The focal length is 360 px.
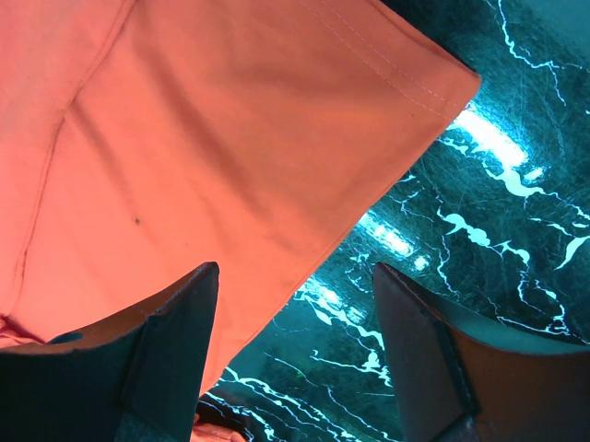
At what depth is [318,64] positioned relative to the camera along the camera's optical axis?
0.547 ft

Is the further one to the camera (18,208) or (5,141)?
(18,208)

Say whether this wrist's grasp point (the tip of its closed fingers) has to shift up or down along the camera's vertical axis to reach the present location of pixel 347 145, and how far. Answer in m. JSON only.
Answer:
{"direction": "up", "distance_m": 0.059}

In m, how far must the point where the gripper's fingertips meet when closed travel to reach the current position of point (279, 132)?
0.079

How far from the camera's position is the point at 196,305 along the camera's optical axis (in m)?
0.117

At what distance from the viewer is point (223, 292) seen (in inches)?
10.24

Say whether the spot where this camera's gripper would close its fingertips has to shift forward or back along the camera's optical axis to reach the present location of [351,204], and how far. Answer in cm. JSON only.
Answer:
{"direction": "forward", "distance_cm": 5.0}

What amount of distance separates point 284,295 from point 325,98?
0.133m

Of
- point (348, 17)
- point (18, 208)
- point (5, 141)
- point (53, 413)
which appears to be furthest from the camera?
point (18, 208)

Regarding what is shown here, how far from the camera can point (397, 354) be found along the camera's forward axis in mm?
115

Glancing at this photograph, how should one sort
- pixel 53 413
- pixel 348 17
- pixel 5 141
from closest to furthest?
pixel 53 413
pixel 348 17
pixel 5 141

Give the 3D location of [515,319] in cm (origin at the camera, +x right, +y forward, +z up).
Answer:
(13.3, 21.8, -5.8)

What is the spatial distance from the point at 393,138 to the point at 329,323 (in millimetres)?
142

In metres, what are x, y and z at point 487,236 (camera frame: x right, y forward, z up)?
(0.102, 0.194, -0.006)

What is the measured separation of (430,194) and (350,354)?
0.142m

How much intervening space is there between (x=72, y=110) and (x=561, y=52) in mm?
251

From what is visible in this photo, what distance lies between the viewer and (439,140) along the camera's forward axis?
174 millimetres

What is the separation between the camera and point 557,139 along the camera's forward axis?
0.161 m

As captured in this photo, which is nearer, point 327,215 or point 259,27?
point 259,27

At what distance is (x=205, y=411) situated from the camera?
0.366 meters

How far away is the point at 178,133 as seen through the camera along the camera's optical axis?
203mm

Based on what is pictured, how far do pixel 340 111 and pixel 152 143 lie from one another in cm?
11.2

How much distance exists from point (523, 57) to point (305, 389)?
10.88 inches

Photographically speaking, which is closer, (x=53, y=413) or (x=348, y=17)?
(x=53, y=413)

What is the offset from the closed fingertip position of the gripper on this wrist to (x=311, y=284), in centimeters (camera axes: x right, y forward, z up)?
(1.0, 9.3, -2.0)

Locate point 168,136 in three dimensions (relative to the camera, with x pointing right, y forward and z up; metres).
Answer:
(-0.075, 0.206, 0.051)

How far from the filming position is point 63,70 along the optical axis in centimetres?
19.0
